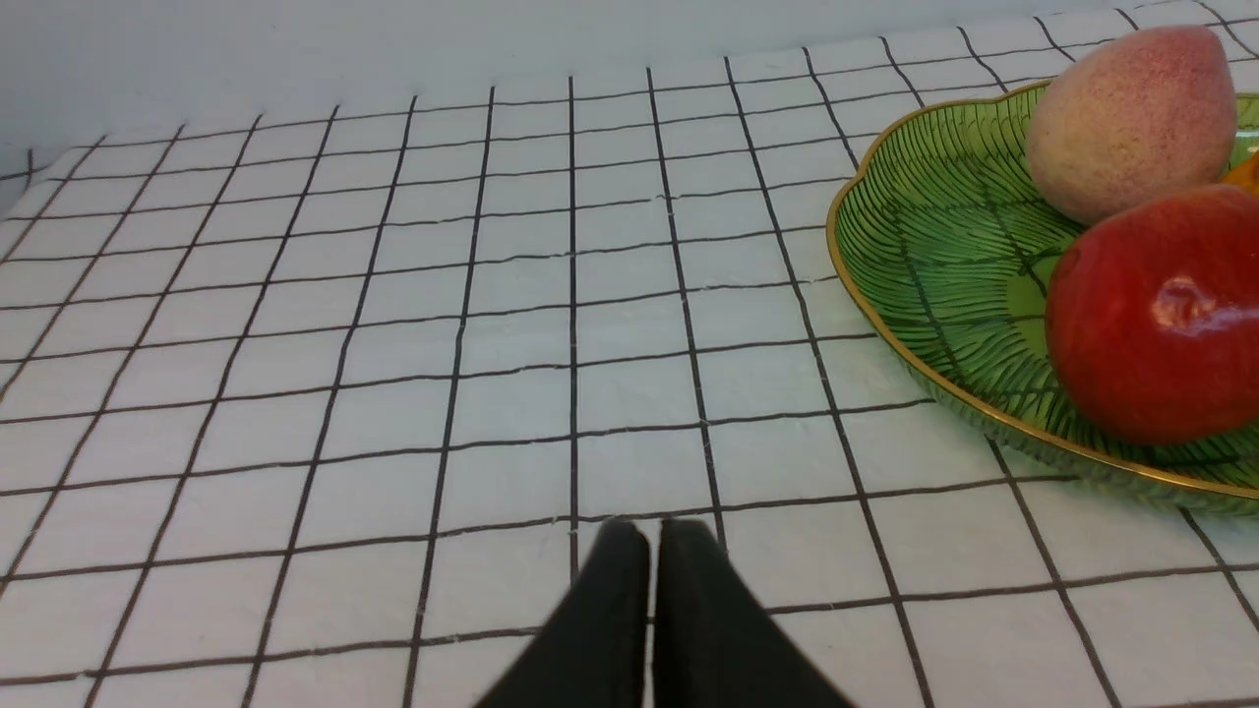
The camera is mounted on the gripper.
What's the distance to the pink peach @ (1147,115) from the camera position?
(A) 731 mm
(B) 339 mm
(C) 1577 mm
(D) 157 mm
B
